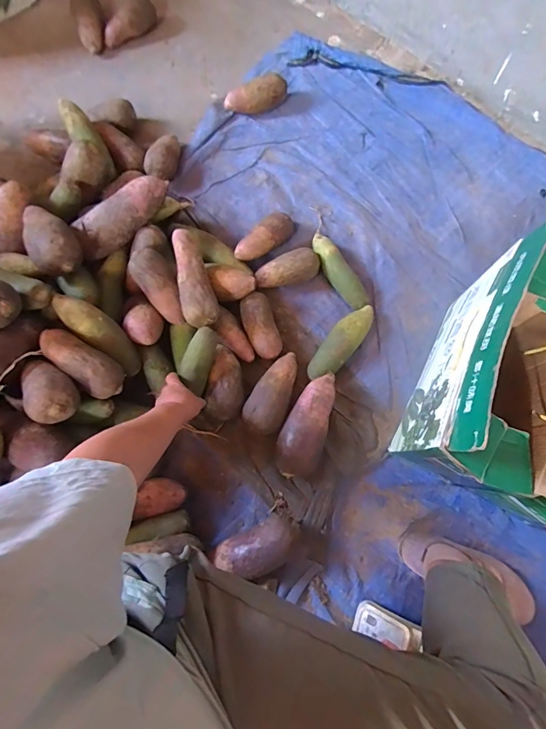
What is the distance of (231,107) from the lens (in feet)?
3.043

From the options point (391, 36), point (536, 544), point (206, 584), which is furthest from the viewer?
point (391, 36)

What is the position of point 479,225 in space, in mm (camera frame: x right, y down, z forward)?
(458, -307, 850)

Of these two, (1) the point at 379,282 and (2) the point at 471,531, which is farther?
(1) the point at 379,282

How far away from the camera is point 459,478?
74.9cm

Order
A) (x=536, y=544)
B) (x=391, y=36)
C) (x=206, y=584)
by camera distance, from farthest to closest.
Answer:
(x=391, y=36), (x=536, y=544), (x=206, y=584)

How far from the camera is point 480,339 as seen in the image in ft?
1.744

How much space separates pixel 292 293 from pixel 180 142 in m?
0.468

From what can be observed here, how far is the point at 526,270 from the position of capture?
0.491 meters

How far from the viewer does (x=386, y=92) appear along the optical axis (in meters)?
0.944

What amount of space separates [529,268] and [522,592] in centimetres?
56.1

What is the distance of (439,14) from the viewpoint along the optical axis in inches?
33.12

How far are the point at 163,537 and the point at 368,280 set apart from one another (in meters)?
0.644

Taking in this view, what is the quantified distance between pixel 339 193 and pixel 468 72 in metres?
0.418

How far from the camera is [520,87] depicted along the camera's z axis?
2.753 feet

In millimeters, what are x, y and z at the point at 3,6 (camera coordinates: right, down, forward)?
(-662, -881, 965)

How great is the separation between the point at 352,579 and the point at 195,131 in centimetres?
102.6

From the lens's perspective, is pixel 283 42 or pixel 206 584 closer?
pixel 206 584

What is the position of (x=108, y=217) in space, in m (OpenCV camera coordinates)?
(-0.303, -0.272, 0.730)

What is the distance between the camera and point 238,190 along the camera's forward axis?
907 mm

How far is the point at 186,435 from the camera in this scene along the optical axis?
2.546ft

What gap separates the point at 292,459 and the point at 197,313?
315 millimetres

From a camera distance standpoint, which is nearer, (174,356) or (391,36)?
(174,356)
